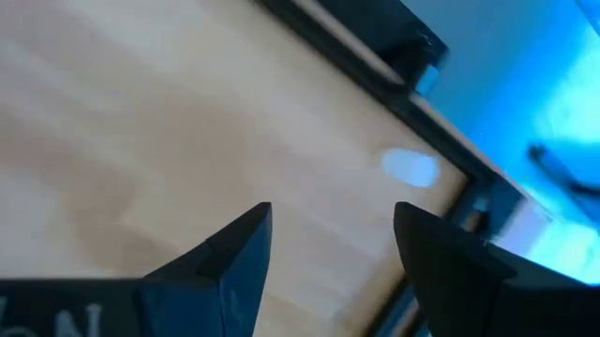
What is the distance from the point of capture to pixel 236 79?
29.2 cm

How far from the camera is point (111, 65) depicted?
0.26 metres

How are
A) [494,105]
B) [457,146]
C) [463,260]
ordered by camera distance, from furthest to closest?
[494,105]
[457,146]
[463,260]

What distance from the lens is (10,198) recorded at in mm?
255

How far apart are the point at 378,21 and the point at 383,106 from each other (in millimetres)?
88

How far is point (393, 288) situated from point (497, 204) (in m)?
0.17

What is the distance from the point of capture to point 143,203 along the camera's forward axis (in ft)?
0.94

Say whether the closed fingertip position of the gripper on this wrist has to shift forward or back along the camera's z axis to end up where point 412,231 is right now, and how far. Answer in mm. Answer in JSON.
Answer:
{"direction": "back", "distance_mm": 21}

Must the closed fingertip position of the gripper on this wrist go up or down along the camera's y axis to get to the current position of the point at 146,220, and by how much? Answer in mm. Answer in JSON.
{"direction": "down", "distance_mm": 33}

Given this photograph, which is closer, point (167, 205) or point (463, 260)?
point (463, 260)

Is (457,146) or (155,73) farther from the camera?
(457,146)

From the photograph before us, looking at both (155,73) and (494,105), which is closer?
(155,73)

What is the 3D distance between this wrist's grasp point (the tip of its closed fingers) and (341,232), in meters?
0.25

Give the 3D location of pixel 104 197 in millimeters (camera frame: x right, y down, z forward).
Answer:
(-178, 29, 275)

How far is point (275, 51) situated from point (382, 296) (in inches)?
12.48

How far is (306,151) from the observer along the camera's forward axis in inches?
12.70

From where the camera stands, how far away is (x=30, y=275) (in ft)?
0.88

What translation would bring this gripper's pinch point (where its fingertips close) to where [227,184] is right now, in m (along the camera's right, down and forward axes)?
(-0.083, 0.000, 0.196)

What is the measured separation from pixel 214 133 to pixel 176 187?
6.4 cm

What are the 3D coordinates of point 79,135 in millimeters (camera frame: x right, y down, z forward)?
(-192, -28, 262)

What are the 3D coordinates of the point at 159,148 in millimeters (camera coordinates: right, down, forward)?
(-130, -17, 282)

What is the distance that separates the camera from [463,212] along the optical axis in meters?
0.38

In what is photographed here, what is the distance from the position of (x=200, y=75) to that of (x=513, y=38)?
1347mm

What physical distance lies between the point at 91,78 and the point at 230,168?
0.14 metres

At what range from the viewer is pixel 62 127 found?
25.8 centimetres

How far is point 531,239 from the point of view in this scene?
16.59 inches

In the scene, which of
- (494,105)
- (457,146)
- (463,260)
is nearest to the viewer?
(463,260)
